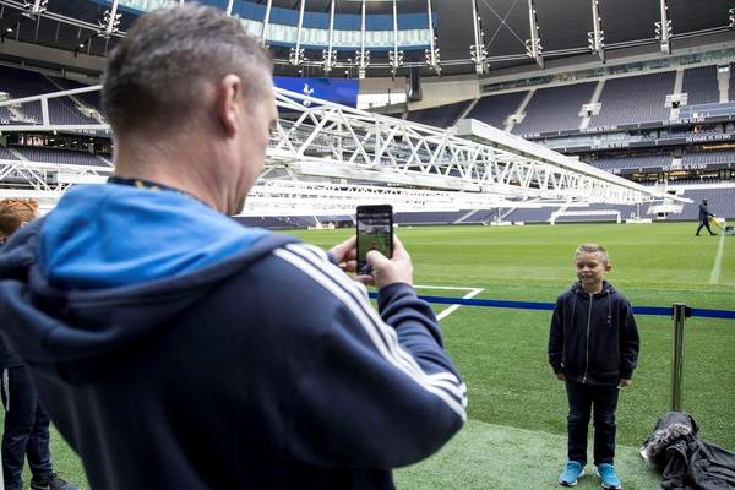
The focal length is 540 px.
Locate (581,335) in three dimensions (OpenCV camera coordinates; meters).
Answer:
(1.40, 0.59, 3.51)

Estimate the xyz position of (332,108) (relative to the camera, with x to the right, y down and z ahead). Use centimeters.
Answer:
(-75, -292, 1148)

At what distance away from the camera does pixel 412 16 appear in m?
47.5

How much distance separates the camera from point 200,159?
913 millimetres

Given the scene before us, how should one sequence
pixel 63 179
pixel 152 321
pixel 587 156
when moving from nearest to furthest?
pixel 152 321, pixel 63 179, pixel 587 156

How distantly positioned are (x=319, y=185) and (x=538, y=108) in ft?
125

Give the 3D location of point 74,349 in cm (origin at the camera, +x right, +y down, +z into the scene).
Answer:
(-40, 14, 73)

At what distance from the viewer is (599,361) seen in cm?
343

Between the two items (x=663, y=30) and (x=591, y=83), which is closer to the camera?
(x=663, y=30)

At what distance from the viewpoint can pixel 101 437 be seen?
2.89ft

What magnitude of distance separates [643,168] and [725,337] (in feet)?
154

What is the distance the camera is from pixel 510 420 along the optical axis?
4250 mm

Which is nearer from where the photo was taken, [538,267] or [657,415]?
[657,415]

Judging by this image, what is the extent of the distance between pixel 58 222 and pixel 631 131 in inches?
2184

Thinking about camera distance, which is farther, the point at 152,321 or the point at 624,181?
the point at 624,181

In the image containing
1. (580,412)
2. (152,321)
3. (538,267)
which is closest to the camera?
(152,321)

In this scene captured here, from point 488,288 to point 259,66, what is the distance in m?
10.1

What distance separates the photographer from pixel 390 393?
83cm

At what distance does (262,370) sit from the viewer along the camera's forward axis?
29.9 inches

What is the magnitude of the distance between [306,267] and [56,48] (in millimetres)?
48545

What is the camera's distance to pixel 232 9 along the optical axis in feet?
133

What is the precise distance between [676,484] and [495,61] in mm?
54523

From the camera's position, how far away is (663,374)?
17.2 ft
